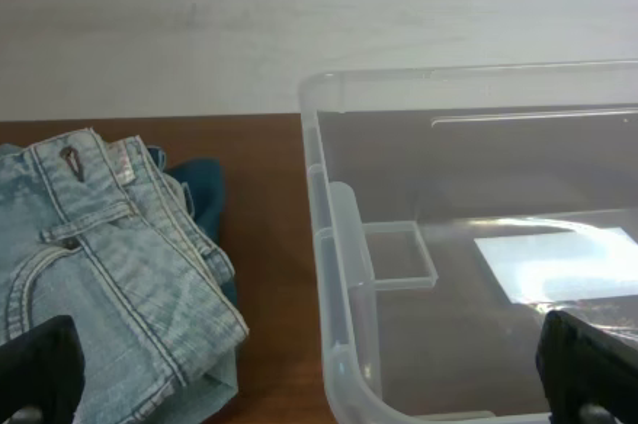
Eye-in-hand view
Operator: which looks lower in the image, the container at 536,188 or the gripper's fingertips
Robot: The gripper's fingertips
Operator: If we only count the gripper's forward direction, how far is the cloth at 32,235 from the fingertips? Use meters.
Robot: ~0.153 meters
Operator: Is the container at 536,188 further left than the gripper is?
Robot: No
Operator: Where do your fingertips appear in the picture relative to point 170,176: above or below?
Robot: Below
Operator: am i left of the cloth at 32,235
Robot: No
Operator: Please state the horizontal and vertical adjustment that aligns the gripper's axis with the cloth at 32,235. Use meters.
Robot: Left 0.161 meters, then down 0.078 meters
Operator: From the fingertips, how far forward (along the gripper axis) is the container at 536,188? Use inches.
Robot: ~11.8 inches
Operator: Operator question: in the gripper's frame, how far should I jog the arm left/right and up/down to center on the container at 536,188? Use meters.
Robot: Right 0.196 meters, then down 0.123 meters
